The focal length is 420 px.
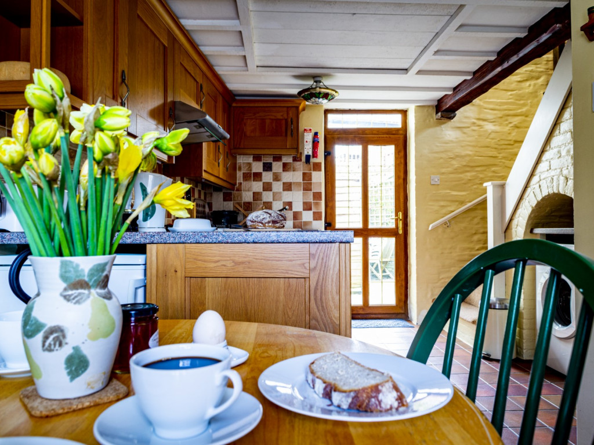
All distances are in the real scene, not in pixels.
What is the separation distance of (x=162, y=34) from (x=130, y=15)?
0.44 metres

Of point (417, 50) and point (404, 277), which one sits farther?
point (404, 277)

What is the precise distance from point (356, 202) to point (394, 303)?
4.15 feet

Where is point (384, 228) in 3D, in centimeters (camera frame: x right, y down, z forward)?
(103, 7, 488)

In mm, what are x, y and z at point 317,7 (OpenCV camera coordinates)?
(127, -1369, 2637)

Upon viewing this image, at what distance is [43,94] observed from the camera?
497 mm

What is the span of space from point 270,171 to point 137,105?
246 cm

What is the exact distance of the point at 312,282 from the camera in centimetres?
171

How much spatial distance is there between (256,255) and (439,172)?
3.48 meters

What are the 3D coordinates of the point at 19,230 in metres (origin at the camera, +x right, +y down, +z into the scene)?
(-1.16, 0.04, 1.73)

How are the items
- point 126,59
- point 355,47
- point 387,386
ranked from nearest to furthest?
1. point 387,386
2. point 126,59
3. point 355,47

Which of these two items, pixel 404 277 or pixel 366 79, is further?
pixel 404 277

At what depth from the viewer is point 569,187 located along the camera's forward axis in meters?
2.94

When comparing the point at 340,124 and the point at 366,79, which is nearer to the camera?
the point at 366,79

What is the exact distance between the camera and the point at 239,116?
13.9 feet

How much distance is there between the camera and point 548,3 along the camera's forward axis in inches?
100

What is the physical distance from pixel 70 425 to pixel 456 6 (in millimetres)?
2927

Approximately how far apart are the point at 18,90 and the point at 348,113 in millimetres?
3840

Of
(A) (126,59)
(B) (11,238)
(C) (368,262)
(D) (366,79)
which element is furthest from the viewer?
(C) (368,262)

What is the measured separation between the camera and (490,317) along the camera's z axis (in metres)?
3.47

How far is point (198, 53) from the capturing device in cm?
317

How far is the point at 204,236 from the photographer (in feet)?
5.72

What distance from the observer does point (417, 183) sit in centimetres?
462
